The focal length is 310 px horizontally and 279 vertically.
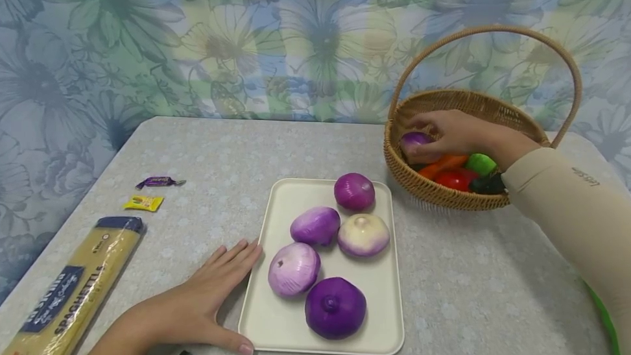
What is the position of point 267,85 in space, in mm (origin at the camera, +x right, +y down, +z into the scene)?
(-101, -216, 650)

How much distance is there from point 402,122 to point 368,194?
178mm

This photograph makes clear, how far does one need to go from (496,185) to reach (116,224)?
0.572 m

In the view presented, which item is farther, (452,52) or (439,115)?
(452,52)

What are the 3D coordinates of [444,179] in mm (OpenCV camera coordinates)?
(219, 4, 518)

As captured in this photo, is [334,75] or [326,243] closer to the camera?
[326,243]

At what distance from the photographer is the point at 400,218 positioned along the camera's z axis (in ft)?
1.730

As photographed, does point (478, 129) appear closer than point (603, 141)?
Yes

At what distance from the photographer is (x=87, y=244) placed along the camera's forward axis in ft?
1.595

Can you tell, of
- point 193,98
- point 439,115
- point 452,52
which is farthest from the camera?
point 193,98

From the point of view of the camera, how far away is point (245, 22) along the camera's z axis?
1.738 ft

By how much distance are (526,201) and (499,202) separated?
5.5 centimetres

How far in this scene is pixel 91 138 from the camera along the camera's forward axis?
1.916 feet

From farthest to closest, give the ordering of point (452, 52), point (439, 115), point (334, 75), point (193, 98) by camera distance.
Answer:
point (193, 98) > point (334, 75) > point (452, 52) > point (439, 115)

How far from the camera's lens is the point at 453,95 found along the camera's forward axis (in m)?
0.587

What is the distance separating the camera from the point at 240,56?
0.598 meters

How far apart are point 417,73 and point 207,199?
47.3cm

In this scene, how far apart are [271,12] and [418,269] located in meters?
0.522

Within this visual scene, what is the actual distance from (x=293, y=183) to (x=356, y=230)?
0.169m

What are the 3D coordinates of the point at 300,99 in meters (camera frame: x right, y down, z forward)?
(-0.032, -0.192, 0.681)

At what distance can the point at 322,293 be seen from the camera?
0.397m

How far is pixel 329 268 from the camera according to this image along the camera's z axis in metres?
0.475

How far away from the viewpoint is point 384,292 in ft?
1.446
